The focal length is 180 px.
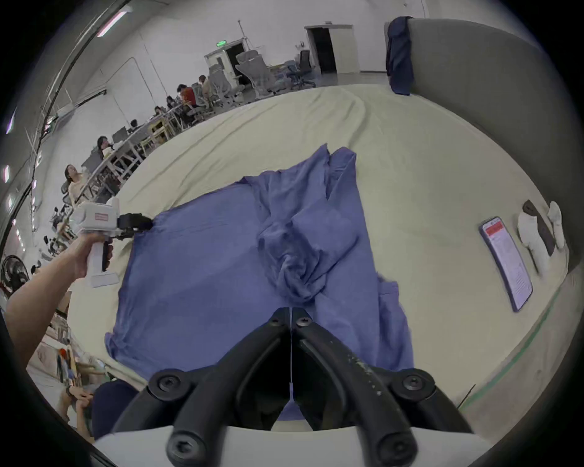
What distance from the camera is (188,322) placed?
0.696 feet

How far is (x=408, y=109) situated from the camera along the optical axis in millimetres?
467

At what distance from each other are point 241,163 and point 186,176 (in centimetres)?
21.3

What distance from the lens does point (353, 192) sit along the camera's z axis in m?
0.27

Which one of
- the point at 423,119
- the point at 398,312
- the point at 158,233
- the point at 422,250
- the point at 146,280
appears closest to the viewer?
the point at 398,312

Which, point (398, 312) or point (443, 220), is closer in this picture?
point (398, 312)

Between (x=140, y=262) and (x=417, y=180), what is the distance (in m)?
0.62

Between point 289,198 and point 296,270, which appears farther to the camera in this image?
point 289,198

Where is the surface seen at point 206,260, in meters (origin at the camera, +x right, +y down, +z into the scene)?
(-0.142, 0.045, 0.267)

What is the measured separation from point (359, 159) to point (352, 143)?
0.233 ft

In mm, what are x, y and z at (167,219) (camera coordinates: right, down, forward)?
(-315, -35, 371)

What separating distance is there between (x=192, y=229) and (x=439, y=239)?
43.4cm

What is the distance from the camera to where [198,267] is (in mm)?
263

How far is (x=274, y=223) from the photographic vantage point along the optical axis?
0.861 feet

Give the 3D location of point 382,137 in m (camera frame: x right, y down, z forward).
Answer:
(0.229, -0.244, 0.364)

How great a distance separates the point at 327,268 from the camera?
207 millimetres

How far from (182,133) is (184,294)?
1312mm

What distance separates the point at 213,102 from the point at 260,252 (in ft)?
17.87

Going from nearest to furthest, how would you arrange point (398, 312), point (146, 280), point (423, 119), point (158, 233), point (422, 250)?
point (398, 312)
point (422, 250)
point (146, 280)
point (158, 233)
point (423, 119)

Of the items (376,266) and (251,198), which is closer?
(376,266)

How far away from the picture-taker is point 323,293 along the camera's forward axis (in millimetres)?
169

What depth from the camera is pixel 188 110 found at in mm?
3210

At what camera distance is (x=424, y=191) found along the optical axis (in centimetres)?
24.5
